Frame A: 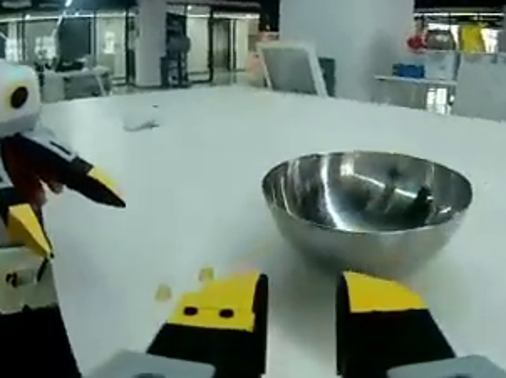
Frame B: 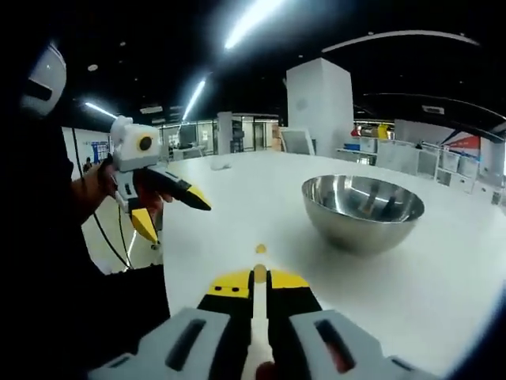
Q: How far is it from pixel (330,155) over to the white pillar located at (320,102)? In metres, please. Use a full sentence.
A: Pixel (330,155) and the white pillar located at (320,102) are 1.01 metres apart.
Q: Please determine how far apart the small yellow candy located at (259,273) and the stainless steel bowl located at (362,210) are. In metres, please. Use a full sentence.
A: The estimated distance from the stainless steel bowl located at (362,210) to the small yellow candy located at (259,273) is 0.23 metres.
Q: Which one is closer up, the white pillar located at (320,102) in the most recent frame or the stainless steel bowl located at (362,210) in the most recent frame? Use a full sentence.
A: The nearer to the camera, of the white pillar located at (320,102) in the most recent frame and the stainless steel bowl located at (362,210) in the most recent frame, is the stainless steel bowl.
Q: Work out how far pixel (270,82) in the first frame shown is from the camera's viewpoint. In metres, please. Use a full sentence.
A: Relative to the camera, pixel (270,82) in the first frame shown sits at a depth of 1.82 metres.
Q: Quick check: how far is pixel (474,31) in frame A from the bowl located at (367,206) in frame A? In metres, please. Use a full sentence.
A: Going straight from pixel (474,31) in frame A to the bowl located at (367,206) in frame A covers 2.53 metres.
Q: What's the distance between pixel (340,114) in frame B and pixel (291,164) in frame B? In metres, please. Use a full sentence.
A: In the real scene, pixel (340,114) in frame B and pixel (291,164) in frame B are separated by 2.69 metres, point to point.
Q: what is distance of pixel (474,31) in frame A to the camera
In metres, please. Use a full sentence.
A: Along the camera's viewing axis, pixel (474,31) in frame A is 2.04 metres out.
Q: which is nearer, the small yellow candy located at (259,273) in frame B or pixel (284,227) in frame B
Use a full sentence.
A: Out of the small yellow candy located at (259,273) in frame B and pixel (284,227) in frame B, closest to the camera is the small yellow candy located at (259,273) in frame B.
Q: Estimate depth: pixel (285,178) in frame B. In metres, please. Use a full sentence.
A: The estimated depth of pixel (285,178) in frame B from the camera is 0.66 metres.
